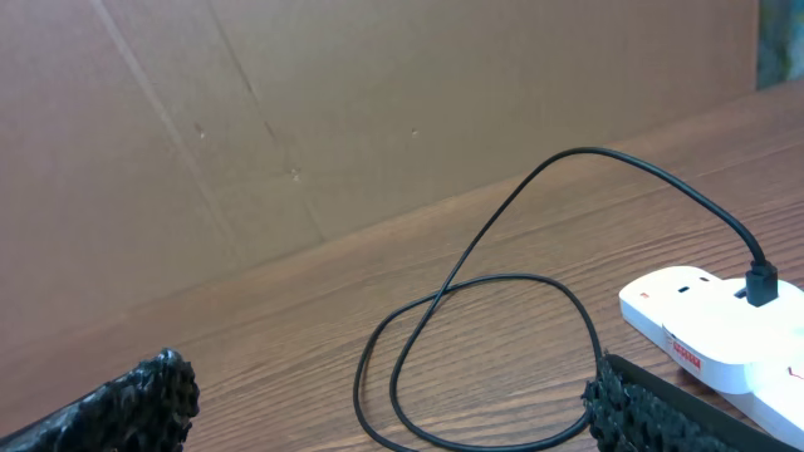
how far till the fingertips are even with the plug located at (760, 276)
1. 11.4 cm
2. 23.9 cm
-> 1
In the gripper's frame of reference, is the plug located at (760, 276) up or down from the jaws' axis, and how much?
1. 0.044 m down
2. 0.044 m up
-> 1
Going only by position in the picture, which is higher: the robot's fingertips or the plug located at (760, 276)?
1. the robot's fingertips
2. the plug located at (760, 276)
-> 2
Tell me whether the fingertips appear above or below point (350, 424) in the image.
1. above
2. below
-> 1
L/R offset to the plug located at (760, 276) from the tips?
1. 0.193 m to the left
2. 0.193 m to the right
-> 2
